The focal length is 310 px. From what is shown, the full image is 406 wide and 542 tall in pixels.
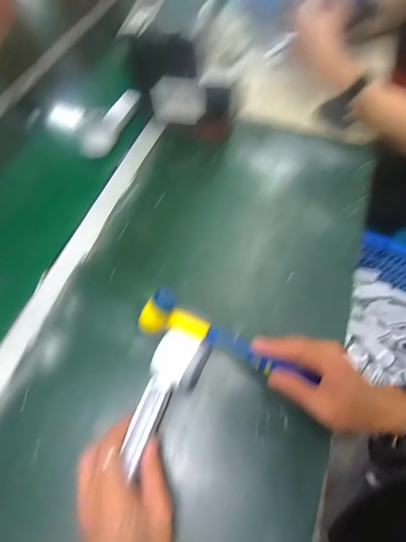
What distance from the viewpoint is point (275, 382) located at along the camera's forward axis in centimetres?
34.2

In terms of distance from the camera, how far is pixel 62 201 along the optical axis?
1.998 ft

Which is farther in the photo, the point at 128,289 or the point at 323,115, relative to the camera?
the point at 323,115

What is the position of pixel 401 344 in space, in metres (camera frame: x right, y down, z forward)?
(0.569, 0.209, 0.896)

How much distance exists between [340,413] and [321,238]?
32.6 centimetres

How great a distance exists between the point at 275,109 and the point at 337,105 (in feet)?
0.50

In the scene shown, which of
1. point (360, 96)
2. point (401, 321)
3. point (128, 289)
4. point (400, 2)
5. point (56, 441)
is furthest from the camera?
point (401, 321)

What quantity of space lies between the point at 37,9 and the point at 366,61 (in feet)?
3.34

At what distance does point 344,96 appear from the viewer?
566mm

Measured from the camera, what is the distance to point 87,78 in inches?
42.70

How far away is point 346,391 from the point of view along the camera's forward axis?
0.33 meters

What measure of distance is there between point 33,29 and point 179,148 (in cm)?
91.1

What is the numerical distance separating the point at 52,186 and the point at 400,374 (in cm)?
98.3

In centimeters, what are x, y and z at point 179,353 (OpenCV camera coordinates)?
(-3.0, 10.3, 39.0)

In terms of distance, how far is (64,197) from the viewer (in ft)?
2.00

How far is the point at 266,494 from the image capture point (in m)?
0.39

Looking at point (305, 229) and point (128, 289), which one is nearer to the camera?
point (128, 289)

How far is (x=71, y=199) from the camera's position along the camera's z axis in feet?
2.02

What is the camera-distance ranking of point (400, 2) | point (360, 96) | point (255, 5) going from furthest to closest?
point (255, 5) > point (400, 2) > point (360, 96)

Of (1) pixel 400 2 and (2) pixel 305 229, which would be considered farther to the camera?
(1) pixel 400 2

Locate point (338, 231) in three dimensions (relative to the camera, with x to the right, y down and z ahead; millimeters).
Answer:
(240, -70, 551)

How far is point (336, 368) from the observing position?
34.0 cm

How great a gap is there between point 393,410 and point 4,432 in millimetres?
435
